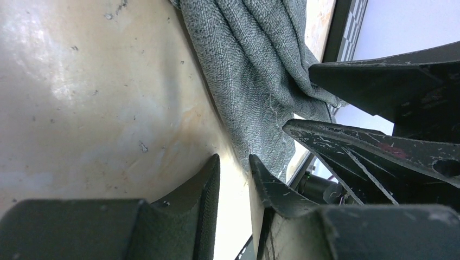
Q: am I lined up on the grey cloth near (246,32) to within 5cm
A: No
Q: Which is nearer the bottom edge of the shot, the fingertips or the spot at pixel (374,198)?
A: The spot at pixel (374,198)
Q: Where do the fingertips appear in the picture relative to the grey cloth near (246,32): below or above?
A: Below
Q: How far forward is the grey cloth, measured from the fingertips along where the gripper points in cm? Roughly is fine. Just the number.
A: 2
